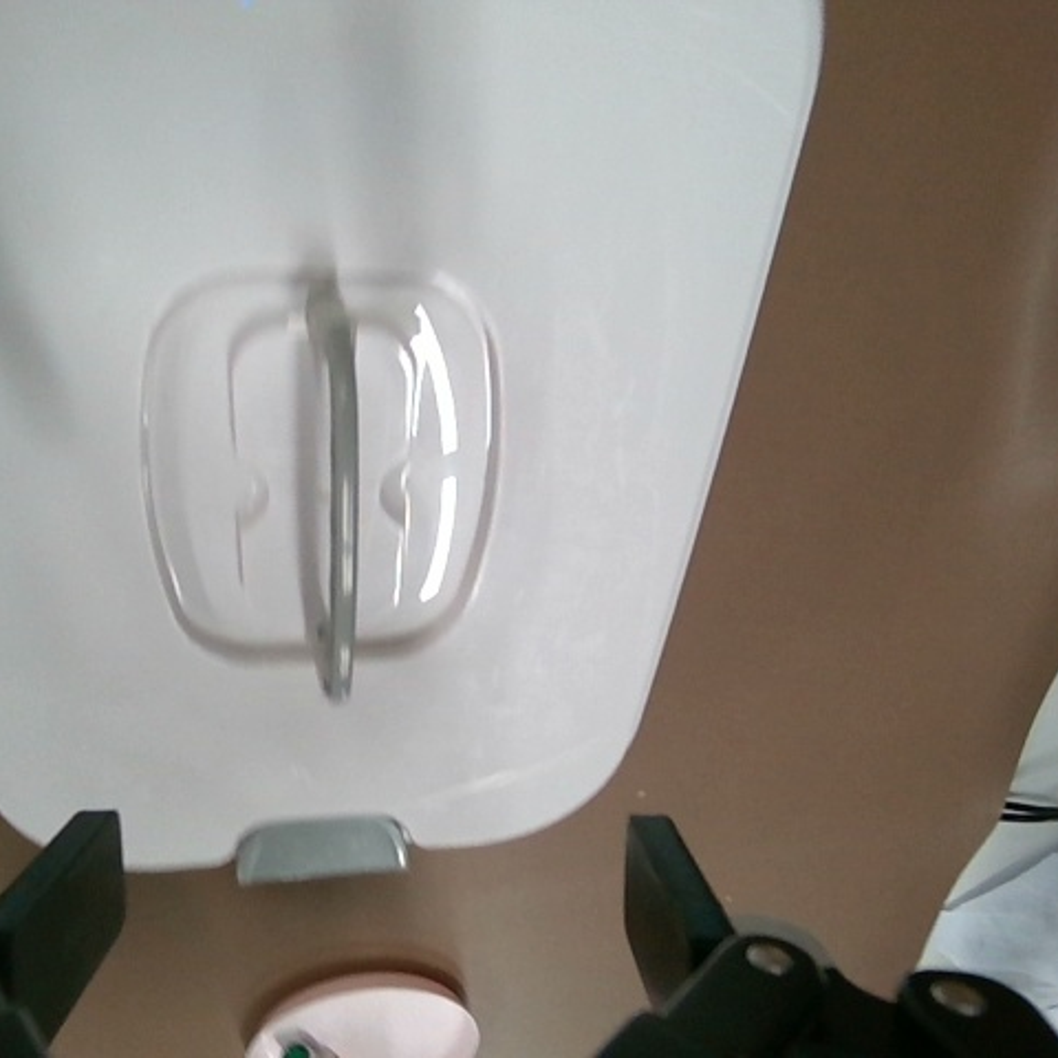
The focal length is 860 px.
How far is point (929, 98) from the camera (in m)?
0.356
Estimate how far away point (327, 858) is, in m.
0.320
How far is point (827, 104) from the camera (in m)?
0.352
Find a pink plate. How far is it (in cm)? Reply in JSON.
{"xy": [371, 1017], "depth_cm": 64.8}
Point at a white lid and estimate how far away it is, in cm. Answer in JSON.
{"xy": [5, 331], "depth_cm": 20.3}
